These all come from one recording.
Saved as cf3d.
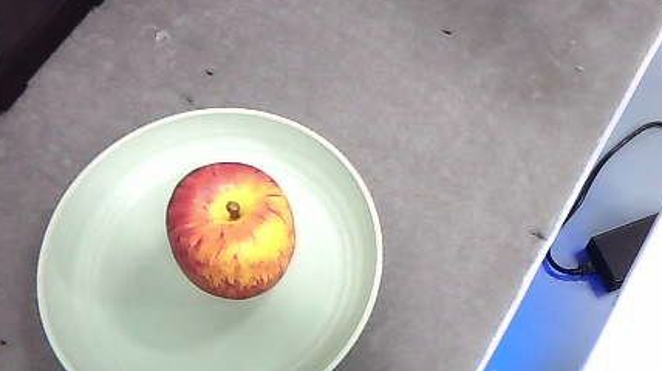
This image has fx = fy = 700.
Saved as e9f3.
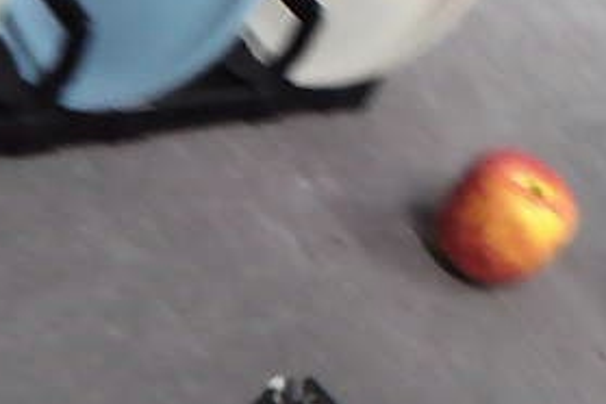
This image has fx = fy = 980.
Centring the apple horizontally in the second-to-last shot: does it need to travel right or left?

right

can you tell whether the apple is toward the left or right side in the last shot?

right

